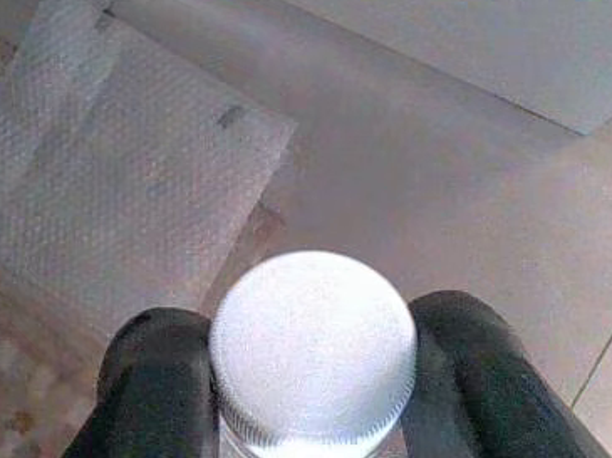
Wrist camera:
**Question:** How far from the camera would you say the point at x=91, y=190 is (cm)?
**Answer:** Around 71 cm.

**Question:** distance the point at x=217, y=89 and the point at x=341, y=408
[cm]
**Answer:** Around 64 cm.

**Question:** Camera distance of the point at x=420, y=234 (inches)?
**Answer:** Around 26 in.

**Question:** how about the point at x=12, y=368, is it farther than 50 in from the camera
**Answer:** No.

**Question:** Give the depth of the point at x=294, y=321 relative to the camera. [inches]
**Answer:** Around 4 in.

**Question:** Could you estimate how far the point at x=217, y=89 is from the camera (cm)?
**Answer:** Around 70 cm.

